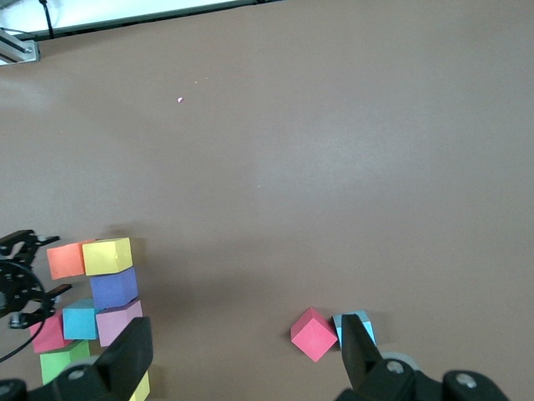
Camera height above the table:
63 centimetres.
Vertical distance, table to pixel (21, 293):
13 centimetres.
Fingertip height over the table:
47 centimetres.
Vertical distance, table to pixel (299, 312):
0 centimetres.
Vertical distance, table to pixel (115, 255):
6 centimetres.
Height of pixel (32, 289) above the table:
11 centimetres.
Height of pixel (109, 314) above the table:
6 centimetres.
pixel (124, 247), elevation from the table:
3 centimetres.
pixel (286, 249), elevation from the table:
0 centimetres.
